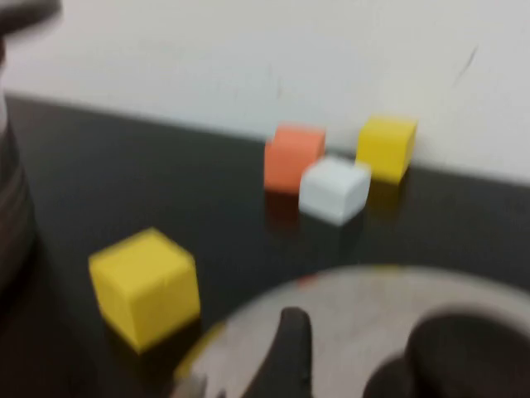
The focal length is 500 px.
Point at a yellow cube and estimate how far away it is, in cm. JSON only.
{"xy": [144, 278], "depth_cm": 21.9}
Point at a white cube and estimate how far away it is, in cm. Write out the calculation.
Location: (335, 184)
Edge pixels: (300, 182), (366, 198)
Apparent size = sqrt((366 - 300)**2 + (198 - 182)**2) = 68 px
Real size ~ 4.6 cm
Distance = focal length * real size / apparent size = 500 * 4.6 / 68 = 33.8 cm
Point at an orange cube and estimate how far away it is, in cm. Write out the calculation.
Location: (295, 148)
Edge pixels: (289, 192), (297, 126)
Apparent size = sqrt((297 - 289)**2 + (192 - 126)**2) = 66 px
Real size ~ 5.0 cm
Distance = focal length * real size / apparent size = 500 * 5.0 / 66 = 37.9 cm
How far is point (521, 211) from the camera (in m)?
0.342
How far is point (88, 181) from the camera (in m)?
0.371
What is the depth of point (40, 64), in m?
0.518
